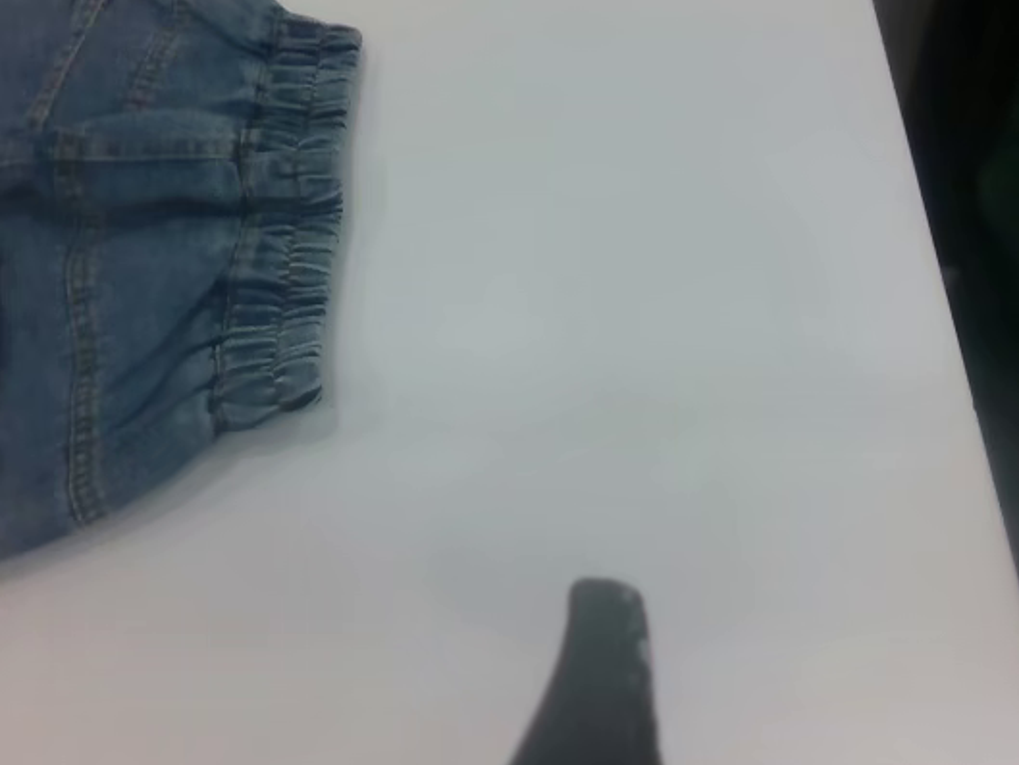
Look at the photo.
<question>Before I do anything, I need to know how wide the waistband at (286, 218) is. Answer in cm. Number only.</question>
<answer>4.1</answer>
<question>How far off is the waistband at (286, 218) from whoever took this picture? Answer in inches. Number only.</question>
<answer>20.5</answer>
